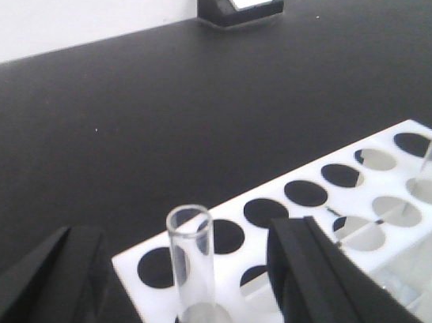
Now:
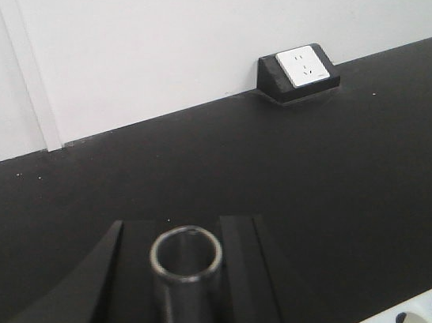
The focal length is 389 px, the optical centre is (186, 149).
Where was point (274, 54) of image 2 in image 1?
out of view
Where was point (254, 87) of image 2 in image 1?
[195, 15]
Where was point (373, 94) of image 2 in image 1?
[317, 17]
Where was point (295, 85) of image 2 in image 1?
[237, 8]
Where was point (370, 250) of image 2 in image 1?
[317, 142]
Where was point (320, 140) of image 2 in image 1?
[263, 55]
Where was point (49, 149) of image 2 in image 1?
out of view
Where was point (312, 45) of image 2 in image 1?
out of view
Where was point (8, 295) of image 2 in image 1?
out of view
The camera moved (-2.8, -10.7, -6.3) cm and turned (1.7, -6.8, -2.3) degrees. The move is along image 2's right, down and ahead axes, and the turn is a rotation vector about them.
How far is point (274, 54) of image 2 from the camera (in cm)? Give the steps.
In image 1: out of view, so can't triangulate
Depth ≈ 80.3 cm
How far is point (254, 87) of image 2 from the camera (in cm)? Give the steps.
In image 1: (195, 15)
Lens distortion: small
Corrected for the turn = (195, 15) rotated by (-1.7, 6.8, 2.3) degrees = (246, 28)
Parallax in y = 28 − 87 = -59 px
Pixels from centre = 28 − 149 = -121 px
Depth = (focal length × move down − pixels from centre × move ahead) / parallax = (389 × (-10.7) − (-121) × (-6.3)) / (-59) = (-4162.3 − 762.3) / (-59) = -4924.6 / (-59) = 83.5 cm
